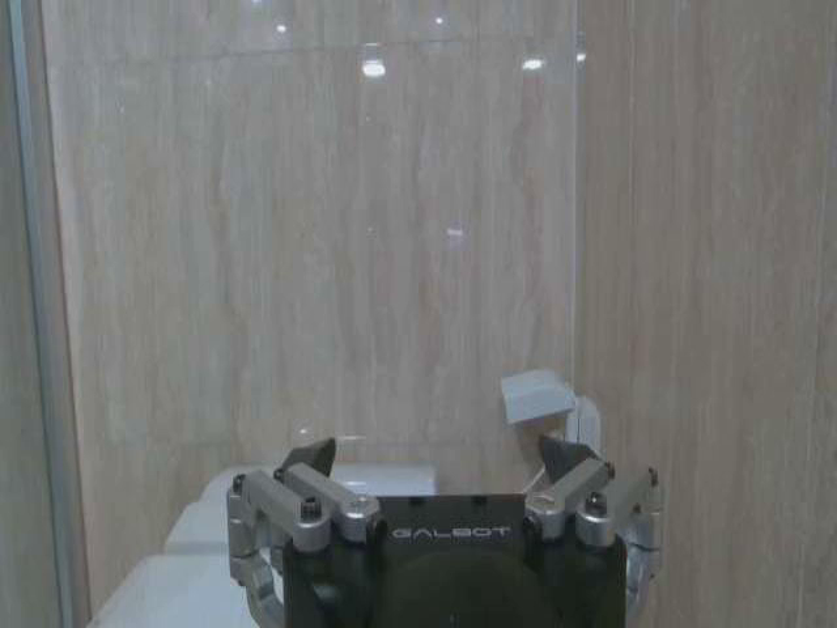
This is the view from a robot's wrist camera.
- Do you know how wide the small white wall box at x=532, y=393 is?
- 10.4 cm
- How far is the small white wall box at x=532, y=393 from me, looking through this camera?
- Approximately 68.1 cm.
